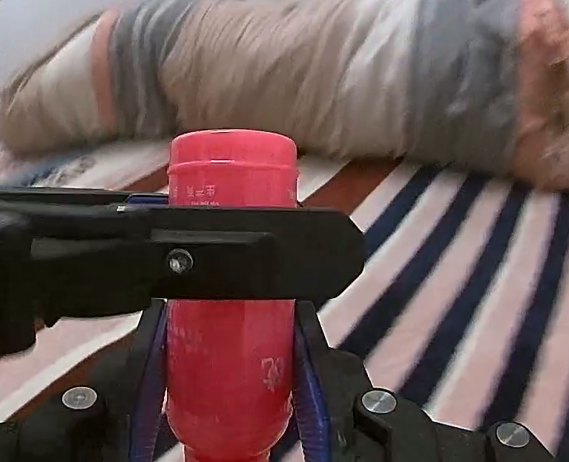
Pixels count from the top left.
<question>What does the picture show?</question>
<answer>A black gripper holds a pinkish-red bottle upside down in front of striped bedding, with a bundled quilt behind it.</answer>
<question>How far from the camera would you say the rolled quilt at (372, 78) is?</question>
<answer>0.582 m.</answer>
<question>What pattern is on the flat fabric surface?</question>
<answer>Multicoloured stripes</answer>
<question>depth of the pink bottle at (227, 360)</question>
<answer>0.096 m.</answer>
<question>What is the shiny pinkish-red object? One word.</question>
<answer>Bottle</answer>
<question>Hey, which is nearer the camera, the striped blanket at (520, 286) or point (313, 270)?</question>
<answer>Point (313, 270).</answer>
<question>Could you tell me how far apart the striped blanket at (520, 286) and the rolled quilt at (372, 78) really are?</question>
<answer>0.330 m.</answer>
